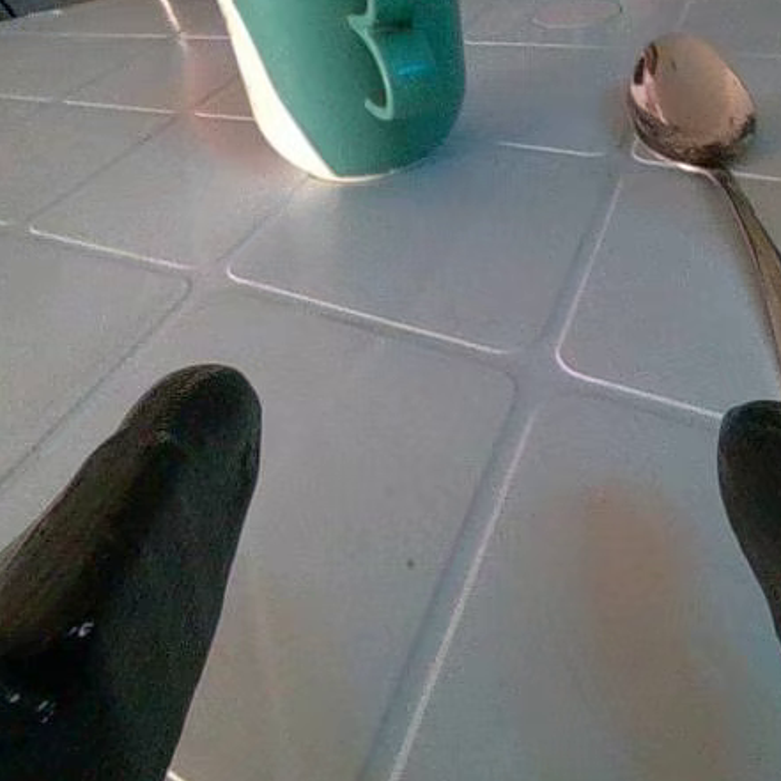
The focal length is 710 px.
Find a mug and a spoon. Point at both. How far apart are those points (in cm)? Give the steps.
Mug: pixel (347, 36), depth ≈ 20.5 cm
Spoon: pixel (689, 105), depth ≈ 22.5 cm
Gap across the image ≈ 10.7 cm
Depth gap = 22.5 - 20.5 = 2.0 cm
Straight-line distance = sqrt(gap across the image^2 + depth gap^2) = sqrt(10.7^2 + 2.0^2) = 10.9 cm
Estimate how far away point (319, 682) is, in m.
0.116
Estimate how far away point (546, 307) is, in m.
0.182
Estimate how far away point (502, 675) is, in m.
0.113
